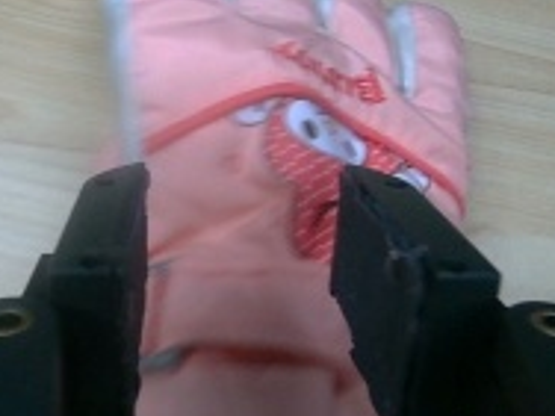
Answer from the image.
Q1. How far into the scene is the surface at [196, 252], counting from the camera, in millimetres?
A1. ~148 mm

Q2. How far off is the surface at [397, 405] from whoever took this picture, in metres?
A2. ~0.082 m

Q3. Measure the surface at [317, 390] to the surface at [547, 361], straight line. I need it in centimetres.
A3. ~7.7 cm

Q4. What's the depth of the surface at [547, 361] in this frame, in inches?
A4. ~2.7 in

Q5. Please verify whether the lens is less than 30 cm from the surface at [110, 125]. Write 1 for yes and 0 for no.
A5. 1

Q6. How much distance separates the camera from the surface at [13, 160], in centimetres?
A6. ~18.4 cm

